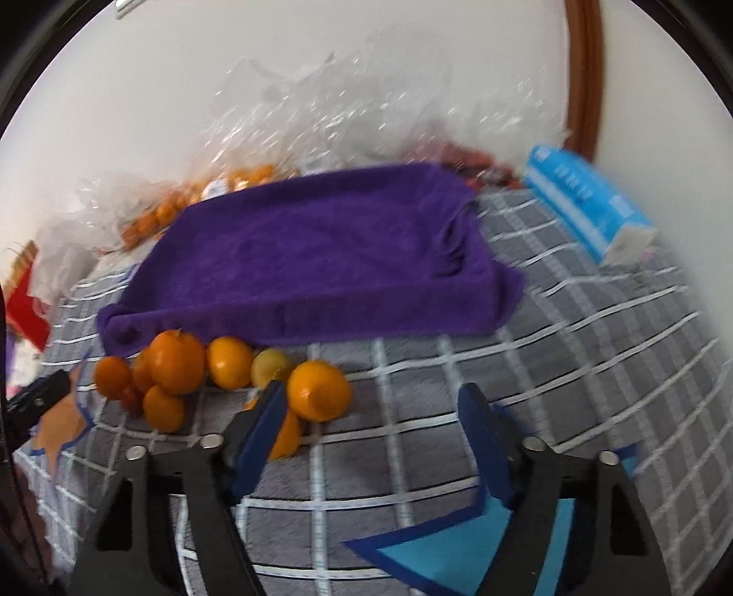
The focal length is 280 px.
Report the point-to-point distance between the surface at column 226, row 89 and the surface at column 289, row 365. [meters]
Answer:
0.38 meters
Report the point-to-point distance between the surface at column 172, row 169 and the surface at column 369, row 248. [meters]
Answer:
0.45 meters
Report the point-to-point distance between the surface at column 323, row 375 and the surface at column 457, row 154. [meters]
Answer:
0.34 meters
